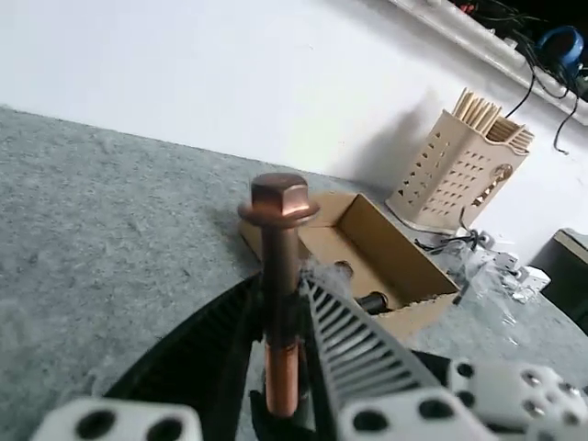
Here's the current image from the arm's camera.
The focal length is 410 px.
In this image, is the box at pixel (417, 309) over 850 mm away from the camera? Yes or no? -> No.
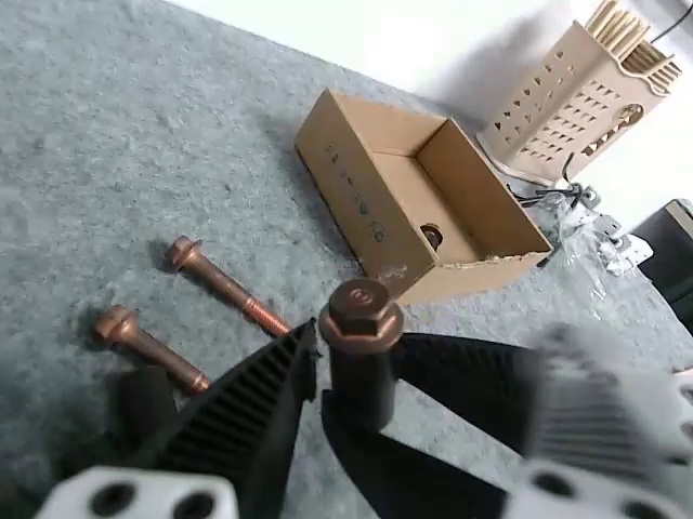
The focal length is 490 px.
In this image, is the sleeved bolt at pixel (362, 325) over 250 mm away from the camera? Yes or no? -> No.
